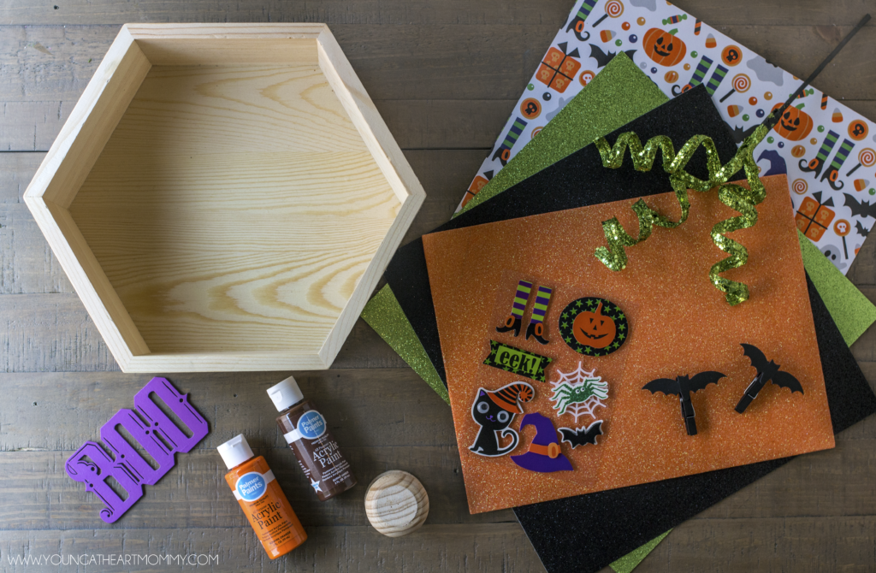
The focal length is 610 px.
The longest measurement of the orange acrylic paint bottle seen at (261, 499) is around 103 millimeters.
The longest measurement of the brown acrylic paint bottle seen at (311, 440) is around 102 millimeters.
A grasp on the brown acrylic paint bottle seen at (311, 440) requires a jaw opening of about 34 millimeters.
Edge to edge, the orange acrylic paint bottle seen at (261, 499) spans 36 millimeters.
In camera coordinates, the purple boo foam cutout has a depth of 513 millimeters.
